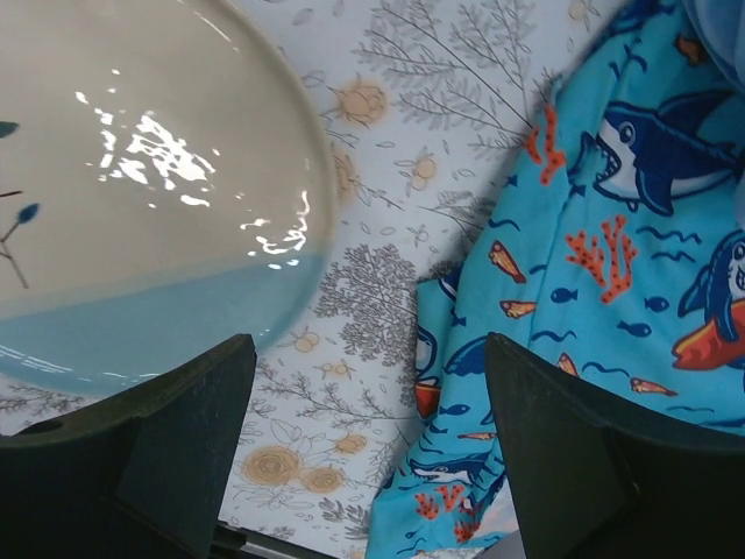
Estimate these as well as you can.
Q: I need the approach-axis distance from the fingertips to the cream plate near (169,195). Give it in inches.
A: 3.3 in.
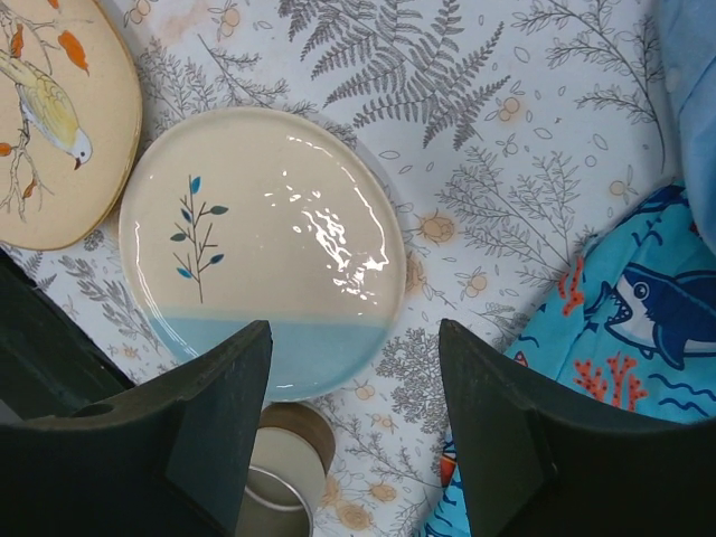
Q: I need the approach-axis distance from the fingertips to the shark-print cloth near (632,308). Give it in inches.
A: 2.3 in.
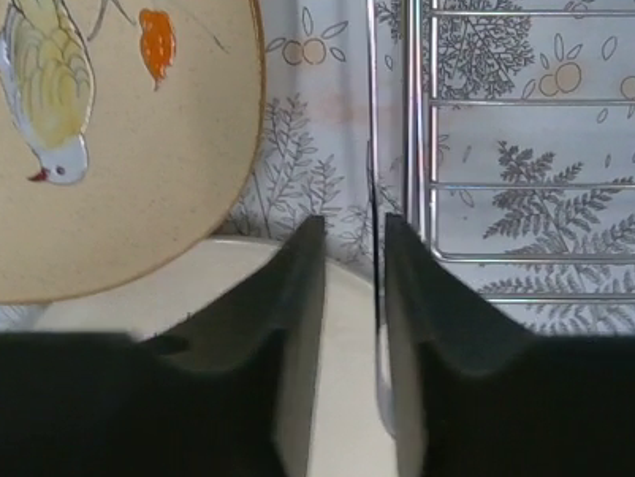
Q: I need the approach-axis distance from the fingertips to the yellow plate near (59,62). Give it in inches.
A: 3.6 in.
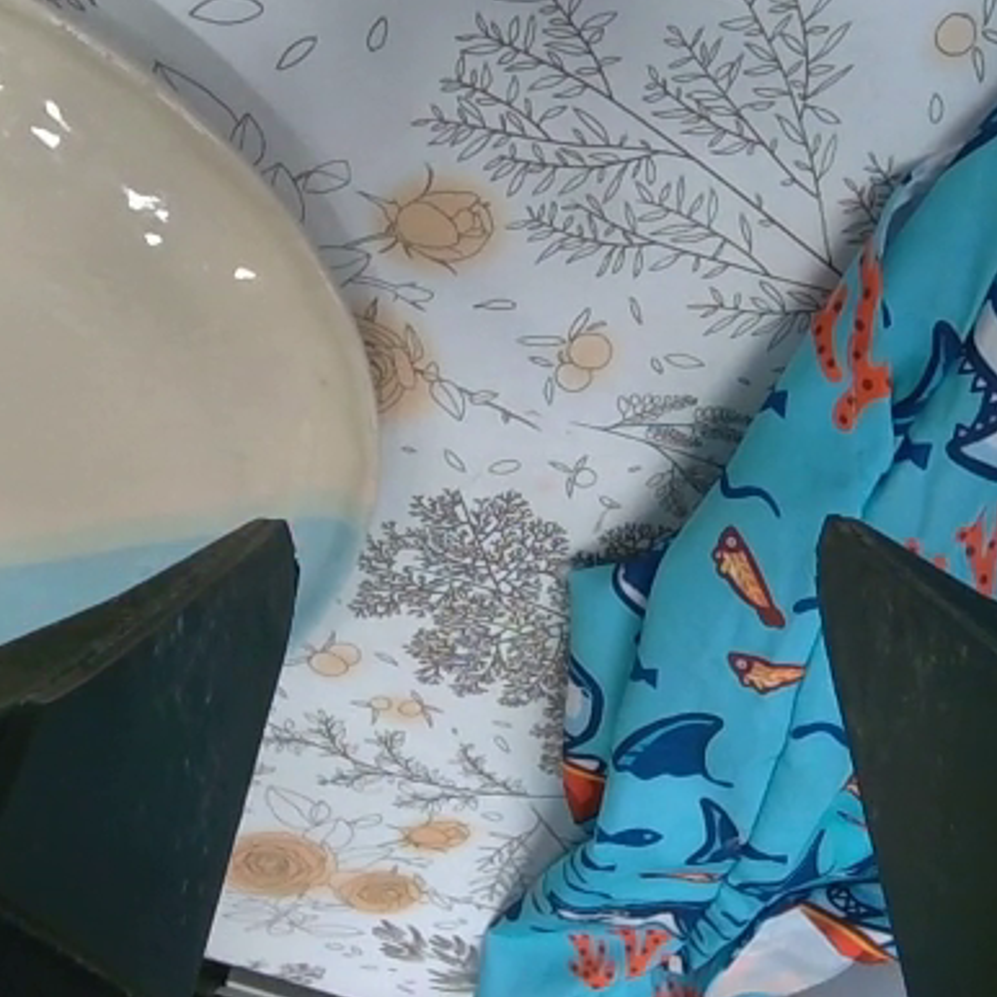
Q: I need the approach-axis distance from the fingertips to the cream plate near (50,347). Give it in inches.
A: 2.5 in.
